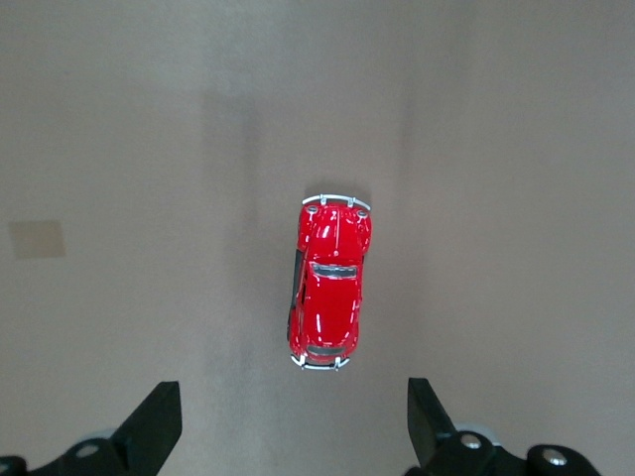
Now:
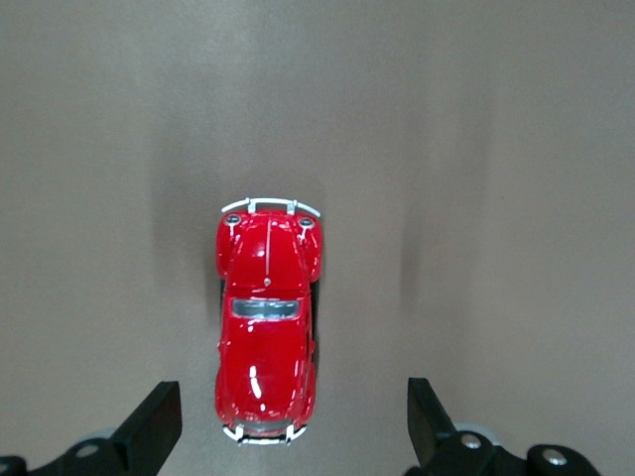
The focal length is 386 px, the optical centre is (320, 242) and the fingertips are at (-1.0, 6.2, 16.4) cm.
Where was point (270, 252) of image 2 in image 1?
[339, 233]
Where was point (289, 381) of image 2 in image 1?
[346, 322]
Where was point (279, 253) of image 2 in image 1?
[345, 234]
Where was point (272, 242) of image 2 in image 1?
[340, 226]
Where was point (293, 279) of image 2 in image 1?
[353, 252]
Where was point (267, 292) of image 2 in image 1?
[335, 260]
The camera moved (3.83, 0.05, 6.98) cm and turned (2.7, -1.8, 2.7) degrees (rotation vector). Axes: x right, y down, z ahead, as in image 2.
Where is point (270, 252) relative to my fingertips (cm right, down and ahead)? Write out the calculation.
Match in image 1: (339, 233)
Lens distortion: small
Corrected for the turn = (339, 233) rotated by (-2.7, 1.8, -2.7) degrees = (351, 250)
Disparity in x = 351 - 270 = 81 px
Pixels from centre = 351 - 320 = 31 px
Depth = (focal length * move right - pixels from centre * move ahead) / disparity = (386 * 3.83 - 31 * 6.98) / 81 = (1478.38 - 216.38) / 81 = 1262 / 81 = 15.6 cm
Right of the camera = (x - centre x) * depth / focal length = (270 - 320) * 15.6 / 386 = -2.0 cm
Down from the camera = (y - centre y) * depth / focal length = (252 - 242) * 15.6 / 386 = 0.4 cm
Offset = (right, down, depth) - fingertips = (-2.0, 0.4, 15.6) - (-1.0, 6.2, 16.4) = (-1.0, -5.8, -0.8) cm
Would closing now pinch that exact spot? no
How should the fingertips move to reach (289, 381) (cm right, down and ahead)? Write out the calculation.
Match in image 1: (346, 322)
Lens distortion: small
Corrected for the turn = (346, 322) rotated by (-2.7, 1.8, -2.7) degrees = (363, 340)
Disparity in x = 363 - 289 = 74 px
Pixels from centre = 363 - 320 = 43 px
Depth = (focal length * move right - pixels from centre * move ahead) / disparity = (386 * 3.83 - 43 * 6.98) / 74 = (1478.38 - 300.14) / 74 = 1178.24 / 74 = 15.9 cm
Right of the camera = (x - centre x) * depth / focal length = (289 - 320) * 15.9 / 386 = -1.3 cm
Down from the camera = (y - centre y) * depth / focal length = (381 - 242) * 15.9 / 386 = 5.7 cm
Offset = (right, down, depth) - fingertips = (-1.3, 5.7, 15.9) - (-1.0, 6.2, 16.4) = (-0.3, -0.5, -0.5) cm
Would closing now pinch that exact spot? yes
